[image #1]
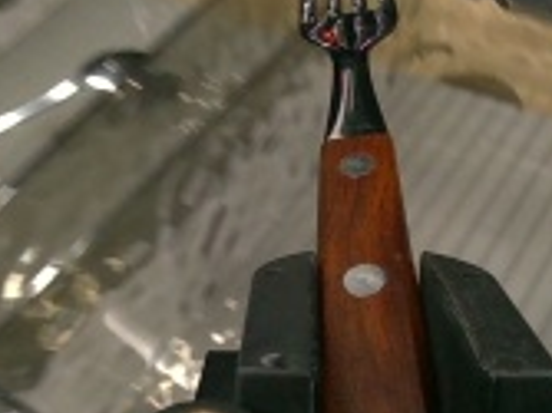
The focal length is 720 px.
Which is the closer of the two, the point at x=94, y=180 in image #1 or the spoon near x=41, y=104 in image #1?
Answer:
the point at x=94, y=180 in image #1
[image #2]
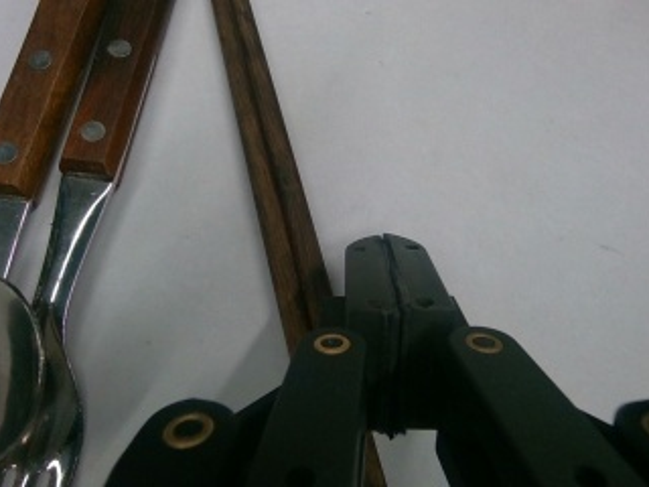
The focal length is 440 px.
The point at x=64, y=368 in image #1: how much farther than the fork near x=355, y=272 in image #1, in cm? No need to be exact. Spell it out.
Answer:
sixteen centimetres
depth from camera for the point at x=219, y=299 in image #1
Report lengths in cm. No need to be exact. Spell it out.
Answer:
twenty-seven centimetres
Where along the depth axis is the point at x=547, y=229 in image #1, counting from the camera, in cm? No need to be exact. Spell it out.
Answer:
twenty-eight centimetres
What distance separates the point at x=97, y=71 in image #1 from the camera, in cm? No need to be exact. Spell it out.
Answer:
thirty-six centimetres
